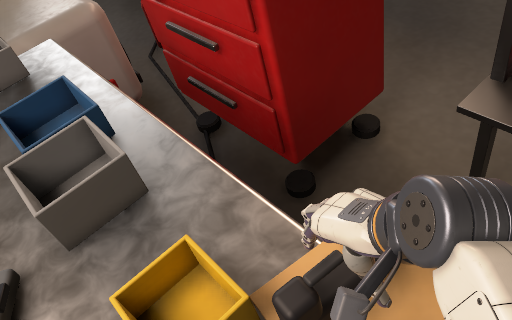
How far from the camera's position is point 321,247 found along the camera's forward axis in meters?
0.671

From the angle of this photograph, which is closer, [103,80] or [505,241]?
[505,241]

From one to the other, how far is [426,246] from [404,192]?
47 mm

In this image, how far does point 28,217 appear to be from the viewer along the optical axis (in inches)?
33.95

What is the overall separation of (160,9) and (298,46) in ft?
2.070

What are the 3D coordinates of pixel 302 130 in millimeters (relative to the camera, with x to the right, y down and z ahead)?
(170, -108, 1569)

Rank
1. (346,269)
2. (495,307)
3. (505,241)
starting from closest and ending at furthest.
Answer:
(495,307) → (505,241) → (346,269)

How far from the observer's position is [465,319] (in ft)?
0.887

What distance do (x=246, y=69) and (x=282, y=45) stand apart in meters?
0.174

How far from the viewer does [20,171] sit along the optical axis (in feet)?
2.722

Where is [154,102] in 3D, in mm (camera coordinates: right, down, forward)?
(-600, -340, 2543)

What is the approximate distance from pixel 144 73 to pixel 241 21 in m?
1.676

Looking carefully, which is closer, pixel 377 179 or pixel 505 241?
pixel 505 241

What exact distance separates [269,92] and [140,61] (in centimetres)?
175.9

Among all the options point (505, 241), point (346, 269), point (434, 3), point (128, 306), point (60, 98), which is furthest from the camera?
point (434, 3)

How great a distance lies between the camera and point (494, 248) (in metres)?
0.278

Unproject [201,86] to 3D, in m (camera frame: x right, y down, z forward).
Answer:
(-0.223, -0.301, 1.762)

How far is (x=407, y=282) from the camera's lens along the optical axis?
604 millimetres

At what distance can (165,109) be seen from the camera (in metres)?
2.471

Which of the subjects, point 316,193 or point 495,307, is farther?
point 316,193

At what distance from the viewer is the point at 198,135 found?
2.251 m

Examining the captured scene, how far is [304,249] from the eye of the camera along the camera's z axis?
679 mm

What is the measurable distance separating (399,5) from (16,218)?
253.9 centimetres
